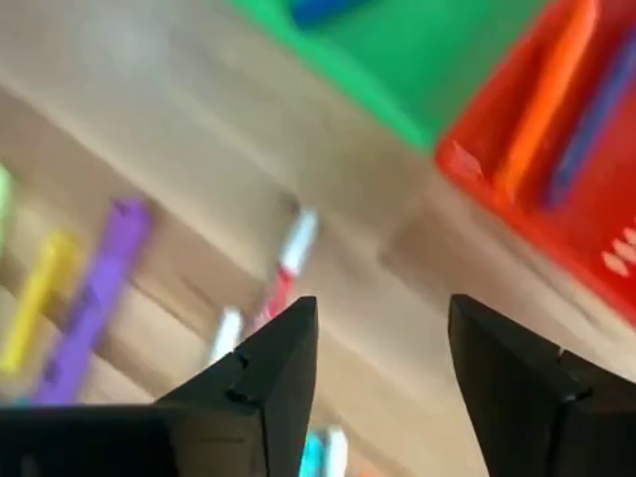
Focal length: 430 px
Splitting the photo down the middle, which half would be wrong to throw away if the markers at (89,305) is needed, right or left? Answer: left
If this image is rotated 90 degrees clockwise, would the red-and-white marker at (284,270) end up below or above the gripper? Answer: above
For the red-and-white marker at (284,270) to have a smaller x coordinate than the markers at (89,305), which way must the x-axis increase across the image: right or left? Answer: left
